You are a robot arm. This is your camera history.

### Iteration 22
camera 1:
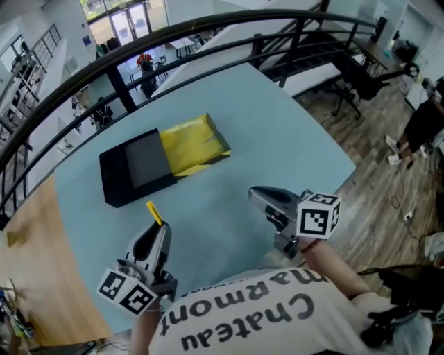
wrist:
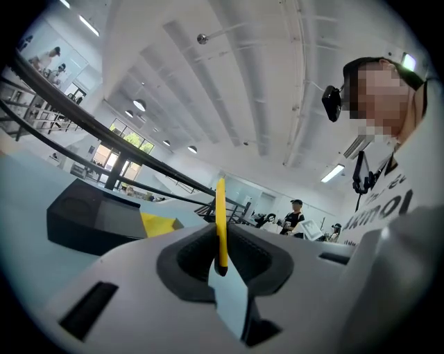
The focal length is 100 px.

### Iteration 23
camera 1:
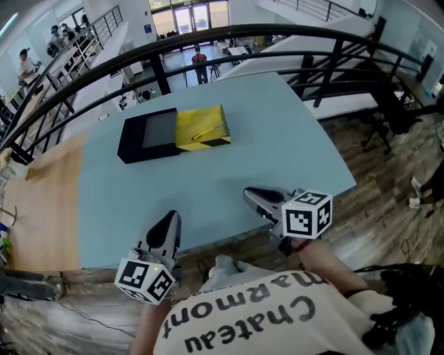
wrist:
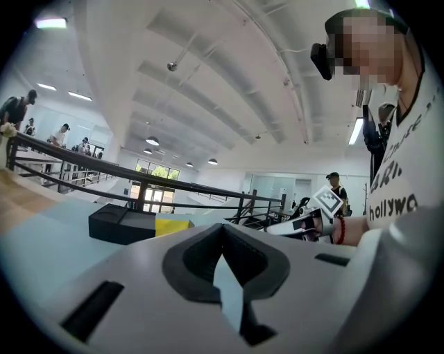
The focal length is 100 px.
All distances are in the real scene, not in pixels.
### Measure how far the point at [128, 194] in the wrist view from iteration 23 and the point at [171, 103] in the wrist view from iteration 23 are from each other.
Just about 6.39 m.

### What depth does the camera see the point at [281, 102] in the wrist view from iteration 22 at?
2.10 m, roughly.

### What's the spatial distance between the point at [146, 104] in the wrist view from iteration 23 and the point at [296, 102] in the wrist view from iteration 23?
About 4.87 m.

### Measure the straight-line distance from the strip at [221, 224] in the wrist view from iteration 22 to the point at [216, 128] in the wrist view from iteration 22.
They're about 5.23 m apart.

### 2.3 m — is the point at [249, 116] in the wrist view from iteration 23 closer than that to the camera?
No.

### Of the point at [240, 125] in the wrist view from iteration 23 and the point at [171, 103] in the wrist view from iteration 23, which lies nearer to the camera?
Looks like the point at [171, 103] in the wrist view from iteration 23.

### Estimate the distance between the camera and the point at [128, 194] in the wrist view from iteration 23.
5.58 m.

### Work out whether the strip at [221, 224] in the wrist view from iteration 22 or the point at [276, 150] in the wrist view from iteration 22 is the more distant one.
The point at [276, 150] in the wrist view from iteration 22 is more distant.

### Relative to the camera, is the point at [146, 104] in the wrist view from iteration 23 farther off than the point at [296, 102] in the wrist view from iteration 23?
Yes.

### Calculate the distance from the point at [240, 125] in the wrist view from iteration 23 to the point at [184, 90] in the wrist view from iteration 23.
Close to 2.53 m.

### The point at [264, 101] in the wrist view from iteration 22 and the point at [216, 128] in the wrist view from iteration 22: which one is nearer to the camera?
The point at [264, 101] in the wrist view from iteration 22 is nearer.

